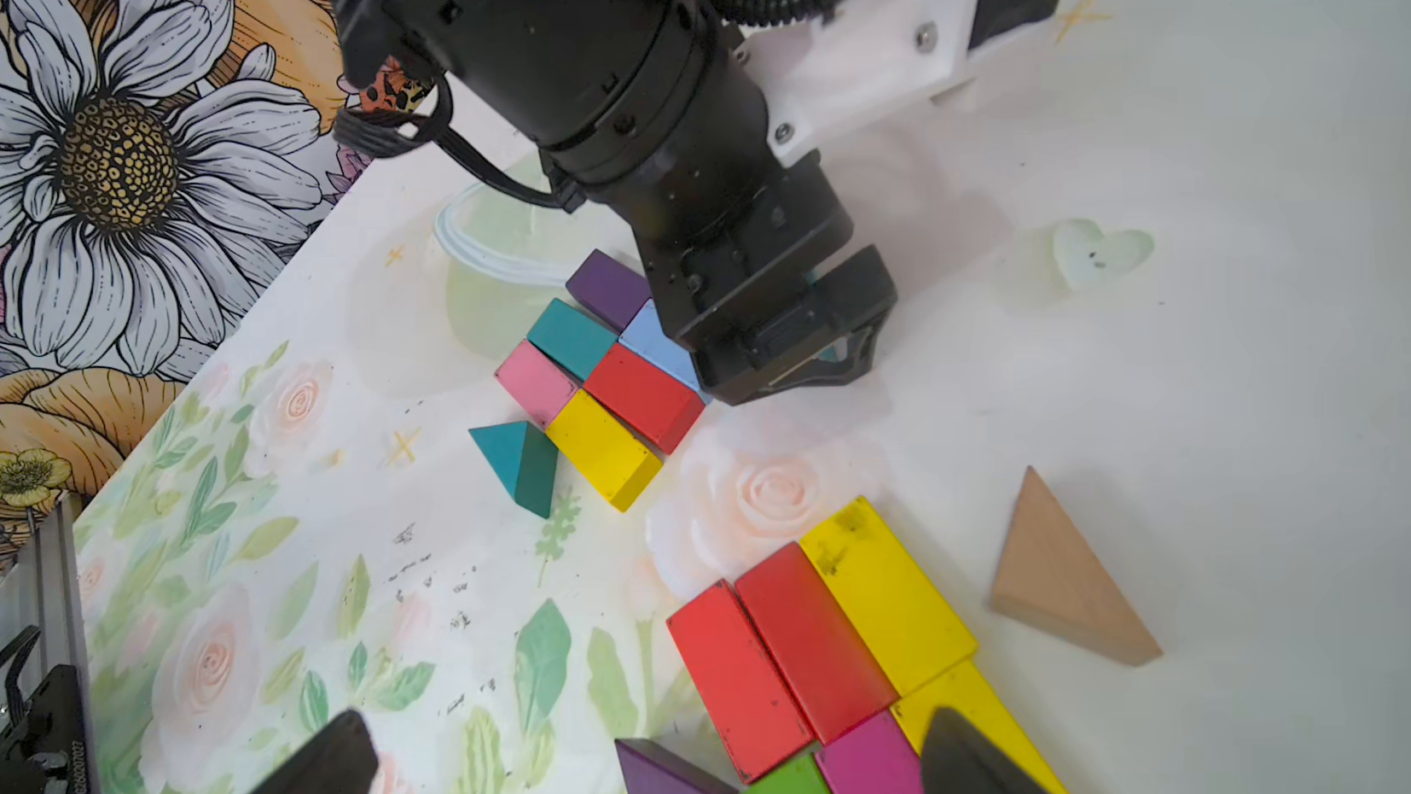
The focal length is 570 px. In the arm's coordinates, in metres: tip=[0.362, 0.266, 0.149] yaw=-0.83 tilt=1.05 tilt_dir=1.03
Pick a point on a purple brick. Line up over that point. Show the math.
Purple brick: pixel (604, 285)
Spot straight below the gripper: (807, 749)
Offset right in the picture ≈ -0.084 m
Offset up in the picture ≈ 0.211 m
Picture right, in the arm's axes = (cos(yaw), sin(yaw)) = (cos(-0.83), sin(-0.83)) = (0.675, -0.738)
Picture up, in the arm's axes = (-sin(yaw), cos(yaw)) = (0.738, 0.675)
Move = offset right · picture right + offset up · picture up = -0.084 · (0.675, -0.738) + 0.211 · (0.738, 0.675) = (0.099, 0.204) m
Target = tip + move = (0.362, 0.266) + (0.099, 0.204) = (0.461, 0.470) m
Length of the move = √(0.099² + 0.204²) = 0.227 m
Lined up before moving (within 0.02 m)? 0.227 ≥ 0.02, so no
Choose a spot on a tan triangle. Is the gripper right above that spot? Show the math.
Tan triangle: pixel (1053, 591)
Spot straight below the gripper: (807, 749)
Offset right in the picture ≈ 0.080 m
Offset up in the picture ≈ 0.037 m
Picture right, in the arm's axes = (cos(yaw), sin(yaw)) = (cos(-0.83), sin(-0.83)) = (0.675, -0.738)
Picture up, in the arm's axes = (-sin(yaw), cos(yaw)) = (0.738, 0.675)
Move = offset right · picture right + offset up · picture up = 0.080 · (0.675, -0.738) + 0.037 · (0.738, 0.675) = (0.081, -0.034) m
Target = tip + move = (0.362, 0.266) + (0.081, -0.034) = (0.443, 0.232) m
Length of the move = √(0.081² + (-0.034)²) = 0.088 m
Lined up (within 0.02 m)? 0.088 ≥ 0.02, so no
